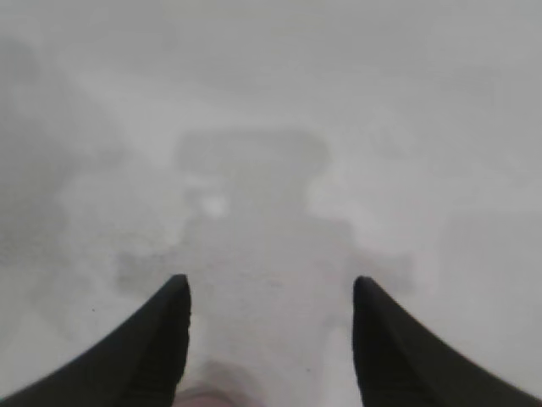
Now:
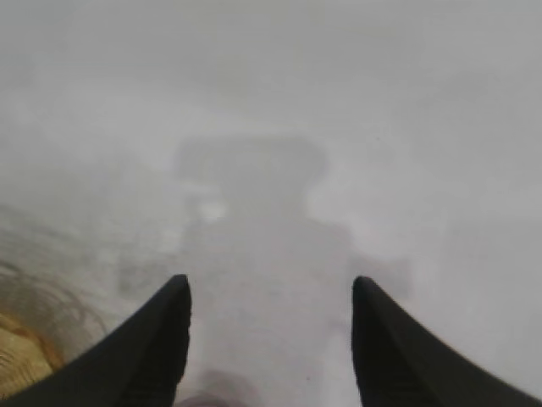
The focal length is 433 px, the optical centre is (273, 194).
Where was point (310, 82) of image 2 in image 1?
[311, 75]
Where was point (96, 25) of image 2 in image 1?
[94, 17]
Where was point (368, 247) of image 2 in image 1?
[369, 242]
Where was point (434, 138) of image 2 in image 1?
[436, 133]
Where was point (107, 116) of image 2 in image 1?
[106, 110]
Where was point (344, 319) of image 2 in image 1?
[343, 313]
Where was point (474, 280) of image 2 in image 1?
[474, 275]
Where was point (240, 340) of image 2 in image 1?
[240, 333]
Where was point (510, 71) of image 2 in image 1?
[515, 64]
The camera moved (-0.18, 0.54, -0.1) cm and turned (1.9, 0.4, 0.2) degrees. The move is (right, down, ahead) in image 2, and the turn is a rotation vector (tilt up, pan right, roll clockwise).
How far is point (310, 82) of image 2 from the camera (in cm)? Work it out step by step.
Same point in image 1: (311, 75)
Lens distortion: small
Without the rotation = (311, 75) rotated by (-1.9, -0.4, -0.2) degrees = (307, 90)
Disparity in y = 90 − 82 = 8 px, too small to triangulate
Depth ≈ 26.4 cm
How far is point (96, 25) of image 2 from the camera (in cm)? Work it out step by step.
Same point in image 1: (94, 17)
Lens distortion: small
Without the rotation = (94, 17) rotated by (-1.9, -0.4, -0.2) degrees = (92, 34)
Disparity in y = 34 − 25 = 9 px, too small to triangulate
Depth ≈ 26.1 cm
